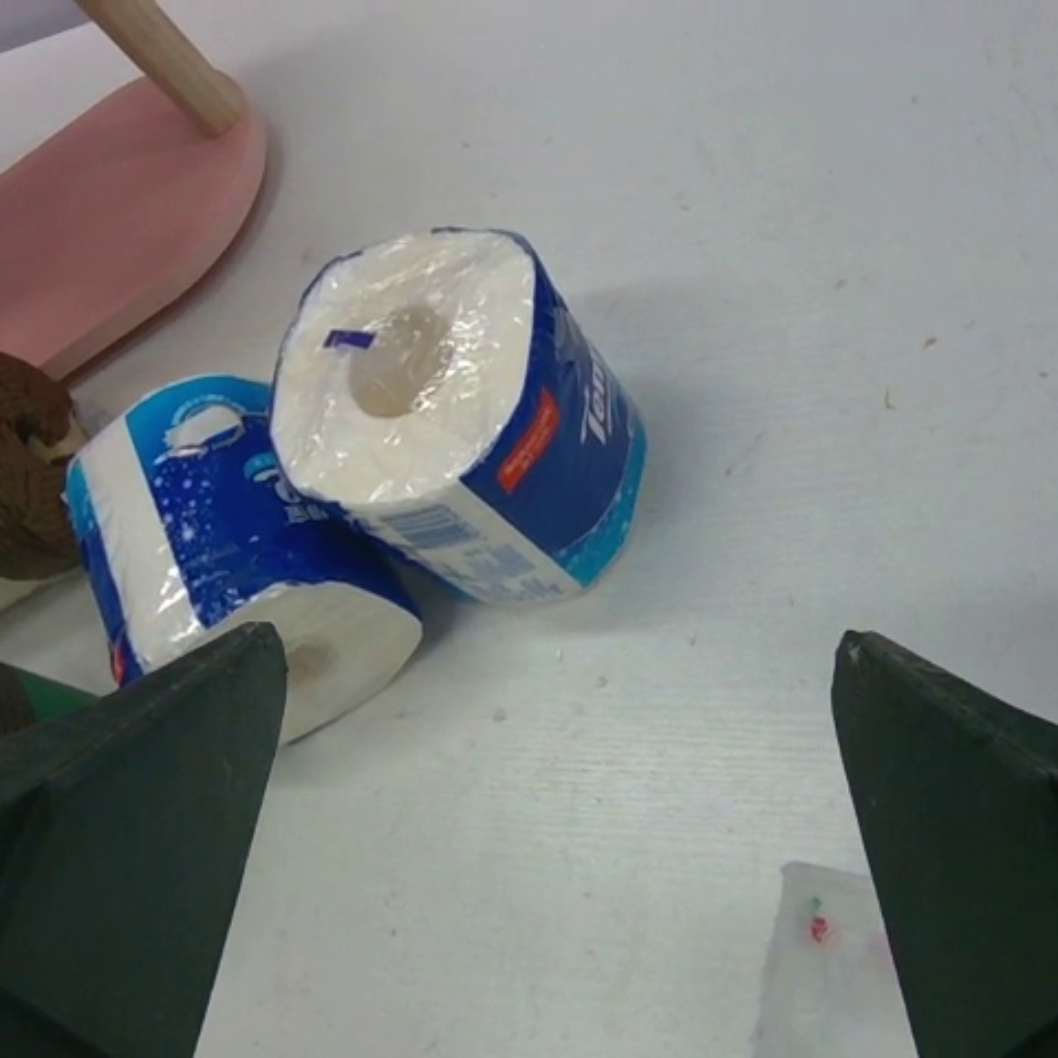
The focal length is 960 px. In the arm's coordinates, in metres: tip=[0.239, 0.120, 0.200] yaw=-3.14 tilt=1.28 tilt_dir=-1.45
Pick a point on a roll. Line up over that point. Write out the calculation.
Roll: at (455, 417)
Going straight down, the gripper lands at: (783, 790)
Offset right in the picture ≈ -0.074 m
Offset up in the picture ≈ 0.103 m
Picture right, in the arm's axes = (cos(yaw), sin(yaw)) = (cos(-3.14), sin(-3.14)) = (-1.000, -0.002)
Picture up, in the arm's axes = (-sin(yaw), cos(yaw)) = (0.002, -1.000)
Move = offset right × picture right + offset up × picture up = -0.074 × (-1.000, -0.002) + 0.103 × (0.002, -1.000) = (0.074, -0.103) m
Goal = tip + move = (0.239, 0.120) + (0.074, -0.103) = (0.313, 0.017) m
Length of the move = √(0.074² + (-0.103)²) = 0.127 m
Lined up to begin with (within 0.02 m)? 0.127 ≥ 0.02, so no
